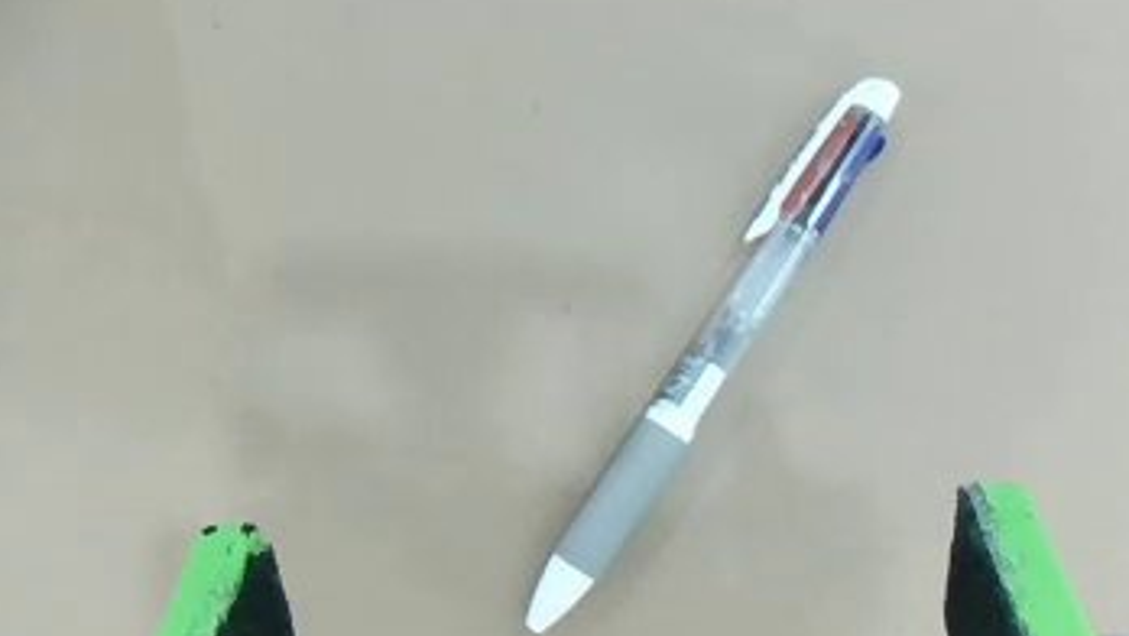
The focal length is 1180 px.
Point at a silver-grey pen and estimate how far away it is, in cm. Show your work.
Pixel: (728, 352)
Opposite edges: (529, 630), (884, 83)
Size in the image = √((884 - 529)² + (630 - 83)²) = 652 px
Physical size ≈ 14.1 cm
Distance = focal length · physical size / size in the image = 1180 · 14.1 / 652 = 25.5 cm
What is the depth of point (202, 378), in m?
0.236
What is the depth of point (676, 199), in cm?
25.3
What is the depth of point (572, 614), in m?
0.242
